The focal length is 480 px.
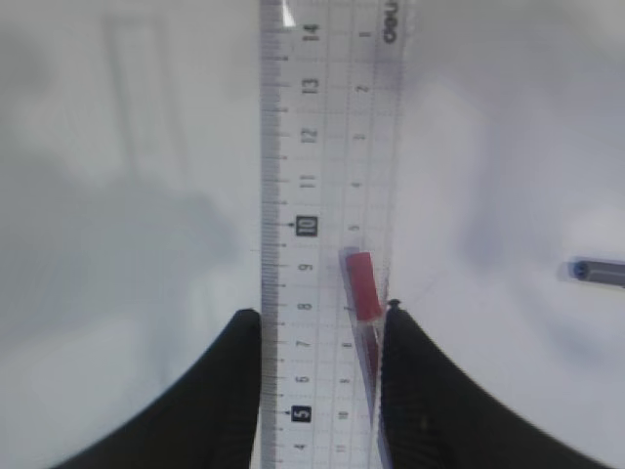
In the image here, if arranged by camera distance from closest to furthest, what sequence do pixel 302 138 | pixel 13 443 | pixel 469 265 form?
1. pixel 302 138
2. pixel 13 443
3. pixel 469 265

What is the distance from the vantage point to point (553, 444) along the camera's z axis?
0.219 ft

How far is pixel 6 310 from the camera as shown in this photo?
0.211 metres

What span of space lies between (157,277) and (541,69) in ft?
0.779

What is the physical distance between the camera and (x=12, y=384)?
0.209 meters

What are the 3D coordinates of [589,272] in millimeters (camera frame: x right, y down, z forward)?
(154, 30, 270)

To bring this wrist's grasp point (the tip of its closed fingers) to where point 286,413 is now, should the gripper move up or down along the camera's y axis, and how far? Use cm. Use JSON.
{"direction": "down", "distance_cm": 2.3}

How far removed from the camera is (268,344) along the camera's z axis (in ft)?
0.427

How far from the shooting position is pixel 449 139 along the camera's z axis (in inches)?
10.31

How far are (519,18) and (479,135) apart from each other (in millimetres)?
73

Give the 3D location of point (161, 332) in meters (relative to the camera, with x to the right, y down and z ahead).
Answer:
(-0.070, 0.053, 0.224)

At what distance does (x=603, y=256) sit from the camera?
0.278m

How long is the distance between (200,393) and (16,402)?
17.6 centimetres

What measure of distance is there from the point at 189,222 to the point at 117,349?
66 millimetres

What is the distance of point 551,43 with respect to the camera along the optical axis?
0.279 m

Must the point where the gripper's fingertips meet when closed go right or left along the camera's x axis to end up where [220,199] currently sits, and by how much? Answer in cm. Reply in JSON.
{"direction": "left", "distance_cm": 4.7}

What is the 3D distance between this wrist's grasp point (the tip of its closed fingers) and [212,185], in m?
0.132

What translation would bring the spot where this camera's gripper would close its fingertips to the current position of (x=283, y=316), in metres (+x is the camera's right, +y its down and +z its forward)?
(-0.010, -0.006, 0.006)

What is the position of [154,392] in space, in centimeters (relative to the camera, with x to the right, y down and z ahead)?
(-7.2, 8.0, 22.2)

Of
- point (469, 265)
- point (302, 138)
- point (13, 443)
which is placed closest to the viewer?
point (302, 138)

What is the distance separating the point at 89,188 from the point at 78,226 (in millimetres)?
18

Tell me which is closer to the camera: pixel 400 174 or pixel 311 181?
pixel 311 181

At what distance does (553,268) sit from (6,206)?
27.7 centimetres

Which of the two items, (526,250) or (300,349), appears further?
(526,250)

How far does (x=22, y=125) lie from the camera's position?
0.709ft

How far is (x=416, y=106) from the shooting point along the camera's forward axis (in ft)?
0.848

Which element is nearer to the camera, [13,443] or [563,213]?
[13,443]
